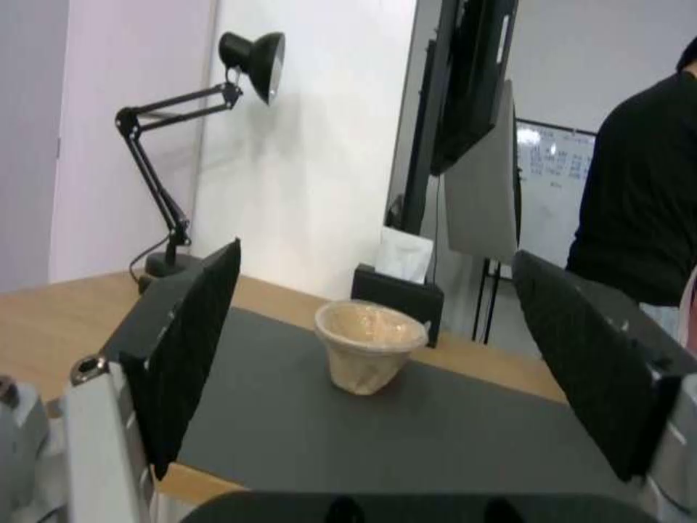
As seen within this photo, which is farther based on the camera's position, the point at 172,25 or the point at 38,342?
the point at 172,25

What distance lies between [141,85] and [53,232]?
41.8cm

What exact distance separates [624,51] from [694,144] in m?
2.151

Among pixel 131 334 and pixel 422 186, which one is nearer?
pixel 131 334

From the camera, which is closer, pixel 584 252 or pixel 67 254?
pixel 67 254

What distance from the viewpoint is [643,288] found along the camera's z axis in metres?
1.168

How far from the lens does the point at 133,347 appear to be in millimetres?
79

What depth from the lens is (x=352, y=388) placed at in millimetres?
463

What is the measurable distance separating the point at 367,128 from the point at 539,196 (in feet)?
7.446

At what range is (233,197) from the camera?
96.6 cm

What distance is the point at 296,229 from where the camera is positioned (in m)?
0.950

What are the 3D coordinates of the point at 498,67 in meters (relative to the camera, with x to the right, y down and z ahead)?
(0.360, -0.352, 0.836)

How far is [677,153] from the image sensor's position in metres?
1.104

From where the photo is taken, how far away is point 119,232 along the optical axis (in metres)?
0.984

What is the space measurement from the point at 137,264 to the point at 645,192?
5.284 ft

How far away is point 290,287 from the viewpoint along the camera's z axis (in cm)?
95.8

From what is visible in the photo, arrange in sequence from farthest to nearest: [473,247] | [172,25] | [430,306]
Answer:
[473,247], [172,25], [430,306]

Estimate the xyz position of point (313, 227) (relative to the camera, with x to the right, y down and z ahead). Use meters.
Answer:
(-0.092, -0.072, 0.945)

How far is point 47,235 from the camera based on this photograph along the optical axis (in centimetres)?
99.3

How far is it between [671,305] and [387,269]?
103.2cm

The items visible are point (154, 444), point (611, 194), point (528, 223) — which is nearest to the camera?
point (154, 444)

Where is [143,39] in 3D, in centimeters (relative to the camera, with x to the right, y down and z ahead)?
(-55.2, -45.3, 94.2)

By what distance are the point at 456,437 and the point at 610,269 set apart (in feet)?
3.737
